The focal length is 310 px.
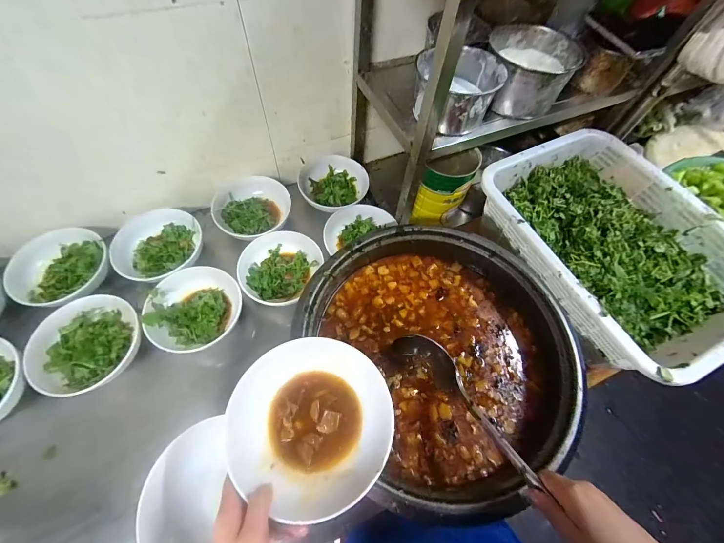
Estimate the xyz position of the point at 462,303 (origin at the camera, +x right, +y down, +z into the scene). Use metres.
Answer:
(0.189, 0.061, 0.581)

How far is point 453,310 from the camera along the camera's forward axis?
57.7 centimetres

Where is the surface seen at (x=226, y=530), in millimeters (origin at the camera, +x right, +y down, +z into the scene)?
(-130, 247, 294)

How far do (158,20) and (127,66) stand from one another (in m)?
0.091

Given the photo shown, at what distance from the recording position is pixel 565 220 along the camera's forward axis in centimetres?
67.1

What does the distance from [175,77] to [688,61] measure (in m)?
0.996

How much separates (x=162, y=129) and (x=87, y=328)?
414 millimetres

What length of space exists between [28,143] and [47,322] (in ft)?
1.056

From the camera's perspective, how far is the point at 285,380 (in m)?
0.411

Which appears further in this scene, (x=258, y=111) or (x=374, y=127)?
(x=374, y=127)

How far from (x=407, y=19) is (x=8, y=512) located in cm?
113.6

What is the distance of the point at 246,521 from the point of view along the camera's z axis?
0.299 m

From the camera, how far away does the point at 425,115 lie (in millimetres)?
485

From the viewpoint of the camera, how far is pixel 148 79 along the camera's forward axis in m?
0.533

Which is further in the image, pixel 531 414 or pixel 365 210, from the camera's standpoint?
pixel 365 210

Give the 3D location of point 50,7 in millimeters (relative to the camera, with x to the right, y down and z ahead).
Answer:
(-416, -352, 412)

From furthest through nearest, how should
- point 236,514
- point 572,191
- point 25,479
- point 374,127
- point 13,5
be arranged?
point 374,127
point 572,191
point 25,479
point 13,5
point 236,514

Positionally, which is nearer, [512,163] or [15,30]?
[15,30]

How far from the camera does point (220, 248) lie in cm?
79.6

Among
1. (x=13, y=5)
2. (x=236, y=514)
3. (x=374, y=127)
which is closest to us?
(x=236, y=514)

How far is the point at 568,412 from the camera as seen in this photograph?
1.432ft

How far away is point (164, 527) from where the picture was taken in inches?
15.48

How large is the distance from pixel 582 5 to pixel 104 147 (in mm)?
1011
